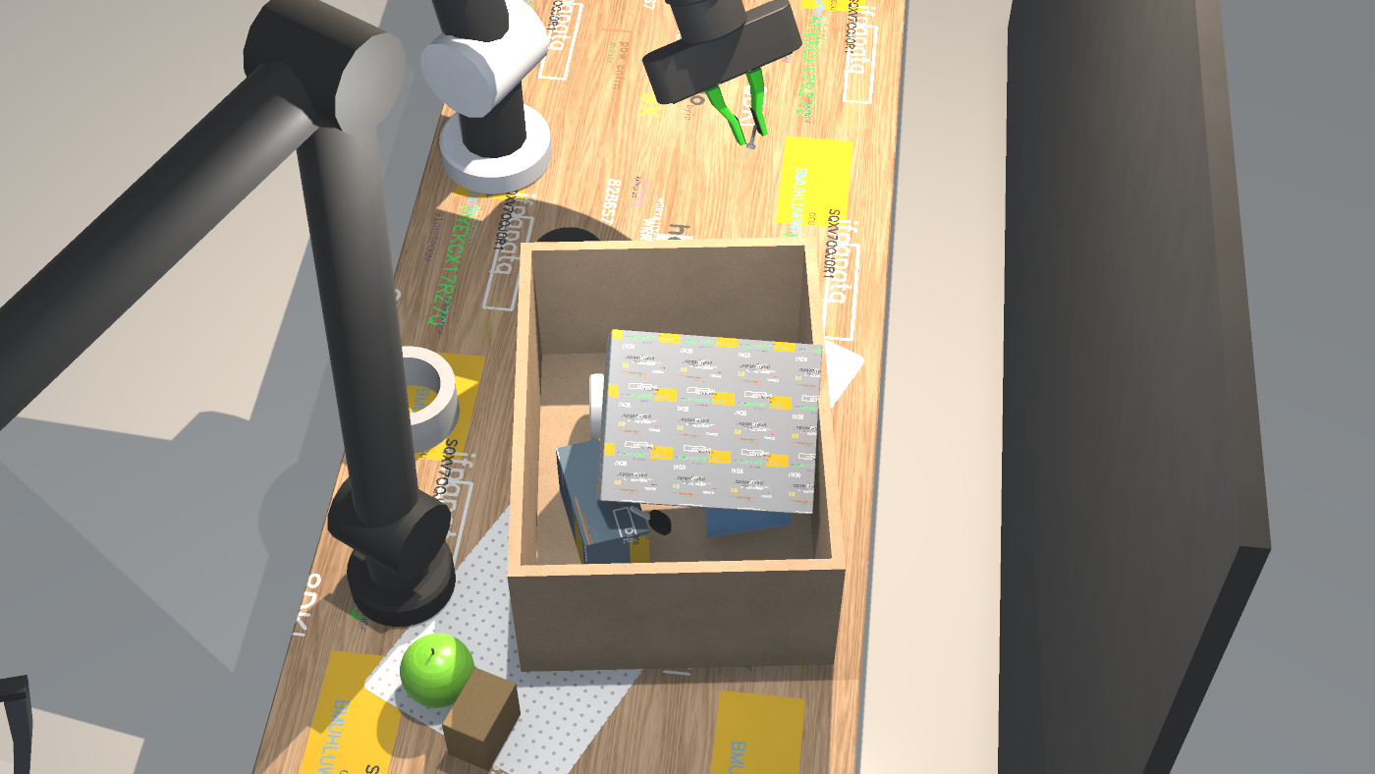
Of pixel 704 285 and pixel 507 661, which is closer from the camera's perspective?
pixel 507 661

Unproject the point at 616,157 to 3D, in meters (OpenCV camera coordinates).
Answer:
(-0.085, -0.273, 2.190)

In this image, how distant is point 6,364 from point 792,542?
0.85m

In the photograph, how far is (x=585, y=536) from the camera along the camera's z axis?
1.77m

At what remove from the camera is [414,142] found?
3.15 metres

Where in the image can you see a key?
(655, 520)

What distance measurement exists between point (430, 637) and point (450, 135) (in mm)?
694

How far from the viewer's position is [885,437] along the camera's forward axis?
2763mm

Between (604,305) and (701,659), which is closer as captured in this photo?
(701,659)

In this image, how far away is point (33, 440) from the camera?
9.062 ft

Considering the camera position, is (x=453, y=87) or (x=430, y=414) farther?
(x=453, y=87)

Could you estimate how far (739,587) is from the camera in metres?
1.65

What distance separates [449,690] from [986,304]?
4.812 ft

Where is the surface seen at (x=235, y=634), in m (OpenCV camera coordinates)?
(-0.628, 0.343, 2.556)

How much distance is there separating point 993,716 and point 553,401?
0.87m

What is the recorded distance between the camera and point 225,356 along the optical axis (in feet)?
9.39

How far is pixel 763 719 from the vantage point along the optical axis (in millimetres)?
1732

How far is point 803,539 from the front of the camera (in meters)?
1.85
